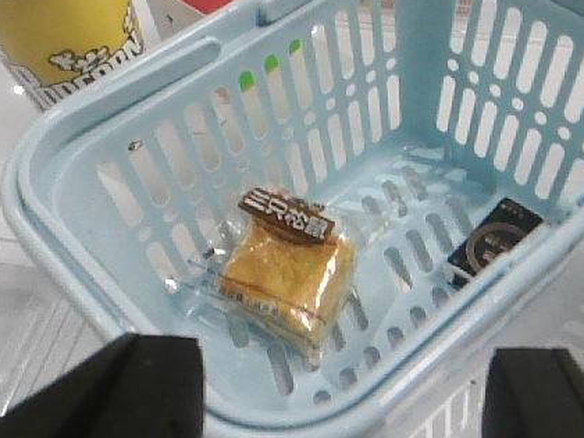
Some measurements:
Going straight from the surface at (184,182) to the surface at (138,150) covers 52 millimetres.
The surface at (138,150) has a depth from the camera of 389 millimetres.
In camera coordinates, the surface at (515,330) has a depth of 449 millimetres.
The surface at (352,230) and the surface at (237,157) differ in depth, and the closer of them is the surface at (237,157).
Of the surface at (22,413) and the surface at (181,238), the camera is closer to the surface at (22,413).
